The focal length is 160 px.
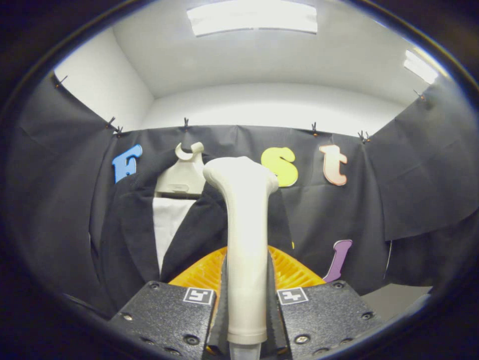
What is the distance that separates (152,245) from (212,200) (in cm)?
14.6

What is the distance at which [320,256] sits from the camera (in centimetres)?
60.1

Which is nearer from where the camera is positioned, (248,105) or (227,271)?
(227,271)

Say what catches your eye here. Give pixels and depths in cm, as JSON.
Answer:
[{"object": "white panel", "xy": [168, 222], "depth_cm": 24.8}]

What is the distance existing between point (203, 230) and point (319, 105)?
1.84m

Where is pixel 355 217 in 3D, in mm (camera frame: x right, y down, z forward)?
(603, 224, 663)

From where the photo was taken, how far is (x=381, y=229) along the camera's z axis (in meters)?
0.58

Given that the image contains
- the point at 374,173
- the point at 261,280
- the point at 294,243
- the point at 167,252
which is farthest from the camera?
the point at 374,173

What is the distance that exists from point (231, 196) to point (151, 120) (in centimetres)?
223.6

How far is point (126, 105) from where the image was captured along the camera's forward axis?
1.40 m

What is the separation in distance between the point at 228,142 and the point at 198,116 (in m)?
1.00

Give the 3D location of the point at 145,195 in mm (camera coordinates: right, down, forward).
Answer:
(-181, 34, 269)

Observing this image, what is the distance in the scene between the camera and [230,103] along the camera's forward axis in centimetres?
163.9

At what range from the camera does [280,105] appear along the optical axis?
1.51 m

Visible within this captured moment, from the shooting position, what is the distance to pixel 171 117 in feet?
5.64

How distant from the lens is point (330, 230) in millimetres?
649

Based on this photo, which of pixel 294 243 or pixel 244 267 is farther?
pixel 294 243

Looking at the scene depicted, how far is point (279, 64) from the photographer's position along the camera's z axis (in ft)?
4.58
